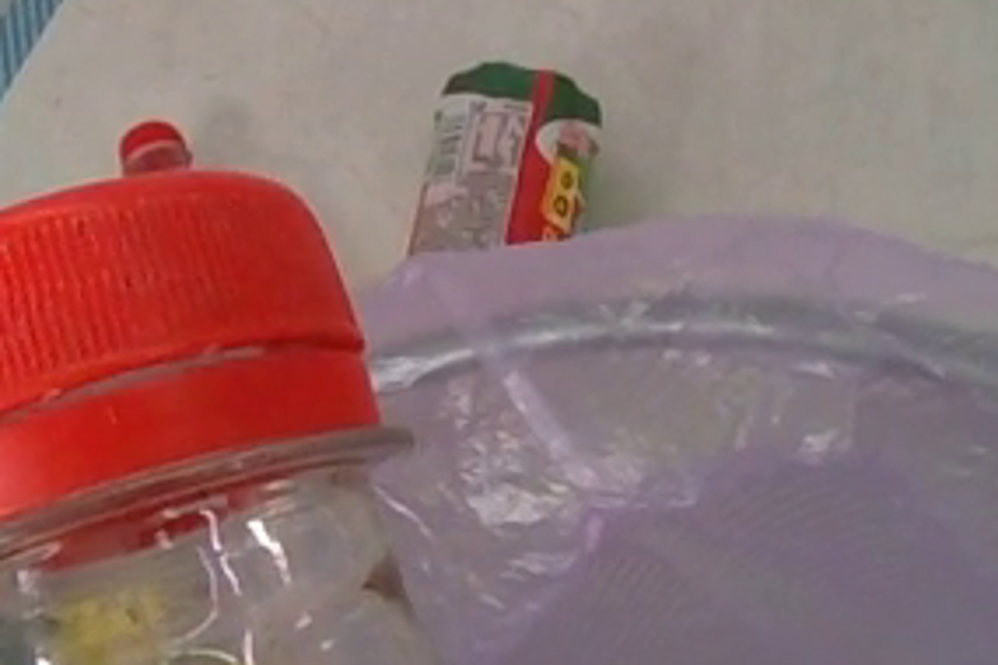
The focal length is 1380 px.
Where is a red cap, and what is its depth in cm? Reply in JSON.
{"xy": [36, 337], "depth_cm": 7.5}
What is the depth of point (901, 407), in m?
0.197
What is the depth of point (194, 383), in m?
0.076
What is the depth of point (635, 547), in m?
0.231
